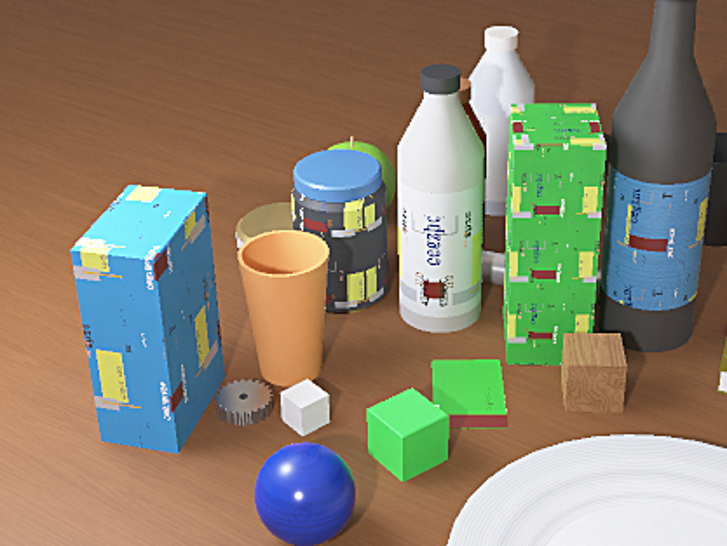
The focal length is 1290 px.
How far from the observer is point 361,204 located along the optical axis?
104.2 centimetres

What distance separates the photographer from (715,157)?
3.878 feet

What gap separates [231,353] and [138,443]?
13.2cm

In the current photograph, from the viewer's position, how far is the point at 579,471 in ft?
2.941

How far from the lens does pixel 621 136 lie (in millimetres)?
962

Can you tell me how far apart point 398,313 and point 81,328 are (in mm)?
268

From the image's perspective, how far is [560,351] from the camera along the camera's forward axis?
1.017 m

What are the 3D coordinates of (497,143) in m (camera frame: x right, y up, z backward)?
(0.124, 0.119, -1.194)

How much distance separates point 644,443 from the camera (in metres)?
0.913

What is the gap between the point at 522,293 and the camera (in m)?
0.991

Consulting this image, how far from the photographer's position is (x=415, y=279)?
1049 millimetres

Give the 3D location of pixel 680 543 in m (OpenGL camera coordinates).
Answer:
(0.205, -0.174, -0.848)

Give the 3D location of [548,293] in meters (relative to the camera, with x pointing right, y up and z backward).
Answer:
(0.140, -0.016, -0.990)

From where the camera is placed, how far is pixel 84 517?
0.887 metres
